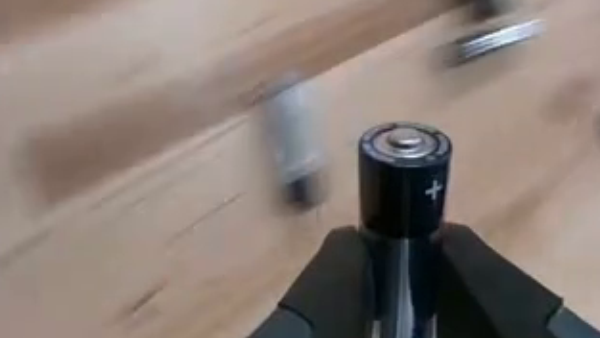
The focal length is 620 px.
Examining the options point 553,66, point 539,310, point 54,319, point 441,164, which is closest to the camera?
point 539,310

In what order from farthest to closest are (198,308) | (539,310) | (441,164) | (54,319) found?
(198,308)
(54,319)
(441,164)
(539,310)

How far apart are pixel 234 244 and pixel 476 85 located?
12.6 cm

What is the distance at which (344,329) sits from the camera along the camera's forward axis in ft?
0.224

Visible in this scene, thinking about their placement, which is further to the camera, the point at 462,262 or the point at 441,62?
the point at 441,62

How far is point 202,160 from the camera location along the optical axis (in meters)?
0.203

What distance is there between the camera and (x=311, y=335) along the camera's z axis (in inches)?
2.66

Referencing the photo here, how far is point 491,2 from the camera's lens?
26.2 cm

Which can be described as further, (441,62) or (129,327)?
(441,62)

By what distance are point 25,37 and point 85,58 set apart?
0.64 inches

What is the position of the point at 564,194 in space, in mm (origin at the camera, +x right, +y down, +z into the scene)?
(129, 13, 294)

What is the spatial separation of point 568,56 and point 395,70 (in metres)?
0.109

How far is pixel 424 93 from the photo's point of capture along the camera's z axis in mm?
247

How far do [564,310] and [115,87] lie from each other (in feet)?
0.491

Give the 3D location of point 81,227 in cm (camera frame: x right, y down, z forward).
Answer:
(-6.2, 1.7, 18.5)

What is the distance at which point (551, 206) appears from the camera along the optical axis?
0.948 feet

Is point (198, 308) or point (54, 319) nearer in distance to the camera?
point (54, 319)

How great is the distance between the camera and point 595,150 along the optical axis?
30.5 centimetres

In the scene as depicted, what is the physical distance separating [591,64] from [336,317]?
28.0 cm

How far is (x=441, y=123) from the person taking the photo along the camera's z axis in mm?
252

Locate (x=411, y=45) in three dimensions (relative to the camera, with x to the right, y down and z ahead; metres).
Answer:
(0.045, -0.049, 0.243)

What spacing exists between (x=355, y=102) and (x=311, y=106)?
19 mm

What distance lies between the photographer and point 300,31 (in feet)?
0.715
